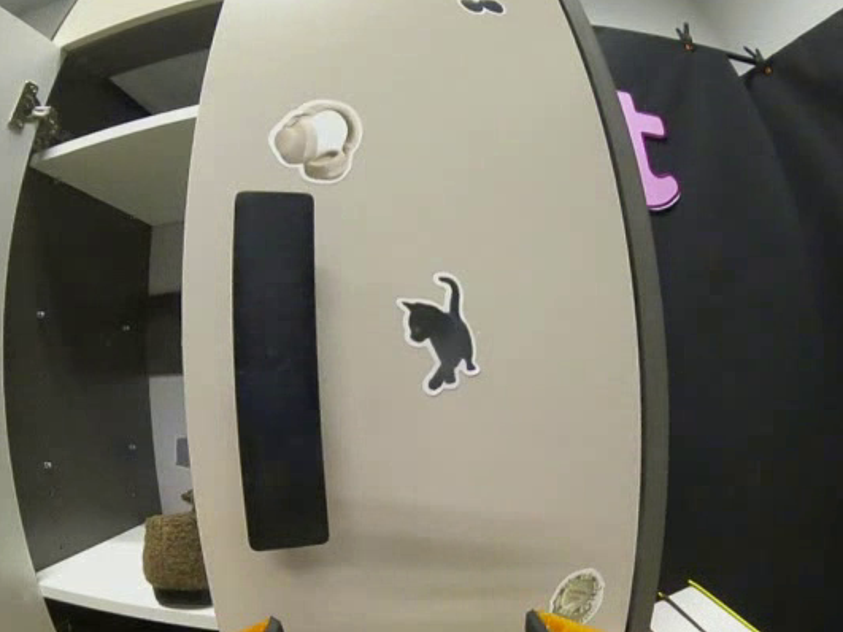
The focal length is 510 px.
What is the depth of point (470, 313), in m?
0.27
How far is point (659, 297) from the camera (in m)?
0.29
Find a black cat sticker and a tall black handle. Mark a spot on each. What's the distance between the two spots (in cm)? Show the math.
Black cat sticker: at (437, 329), depth ≈ 27.1 cm
Tall black handle: at (297, 424), depth ≈ 21.9 cm
Difference in the image plane ≈ 8.4 cm
Depth difference = 27.1 - 21.9 = 5.2 cm
Straight-line distance = √(difference in the image plane² + depth difference²) = √(8.4² + 5.2²) = 9.9 cm
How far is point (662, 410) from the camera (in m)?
0.29
